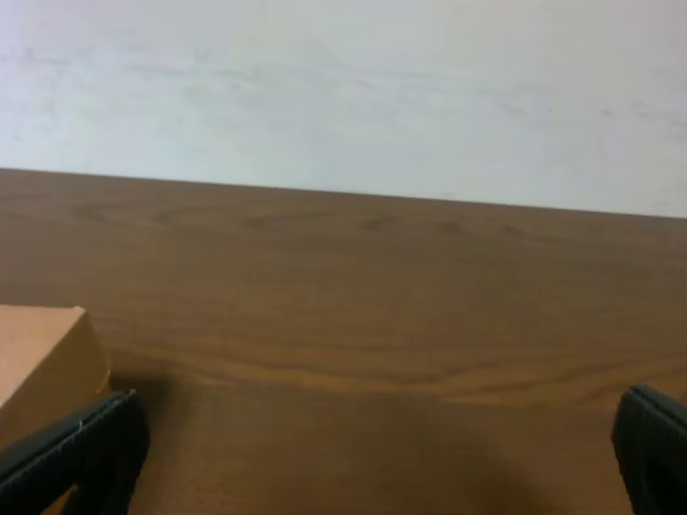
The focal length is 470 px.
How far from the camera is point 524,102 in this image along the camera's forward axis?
53.9cm

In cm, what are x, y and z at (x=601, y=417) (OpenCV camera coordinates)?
(17.8, 11.0, 31.0)

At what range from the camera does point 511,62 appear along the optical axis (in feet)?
1.699

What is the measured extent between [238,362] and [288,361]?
0.118ft

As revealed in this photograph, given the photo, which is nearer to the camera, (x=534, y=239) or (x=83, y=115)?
(x=534, y=239)

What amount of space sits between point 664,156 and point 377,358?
0.479 metres

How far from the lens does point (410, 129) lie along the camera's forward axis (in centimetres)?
56.3

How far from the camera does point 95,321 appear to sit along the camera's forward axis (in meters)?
0.373

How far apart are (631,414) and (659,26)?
57.4 cm

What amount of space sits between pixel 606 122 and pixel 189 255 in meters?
0.504

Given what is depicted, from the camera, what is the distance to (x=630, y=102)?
532mm

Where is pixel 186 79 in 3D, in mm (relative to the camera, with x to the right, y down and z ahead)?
(-181, -207, 546)

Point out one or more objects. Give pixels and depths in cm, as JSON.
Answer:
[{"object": "pale wall", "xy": [369, 86], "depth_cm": 53.9}]

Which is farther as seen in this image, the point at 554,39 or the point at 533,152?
the point at 533,152

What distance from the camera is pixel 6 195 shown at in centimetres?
55.4

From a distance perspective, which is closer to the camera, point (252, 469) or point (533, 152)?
point (252, 469)

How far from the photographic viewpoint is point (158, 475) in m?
0.263

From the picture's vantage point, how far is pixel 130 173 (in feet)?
2.005
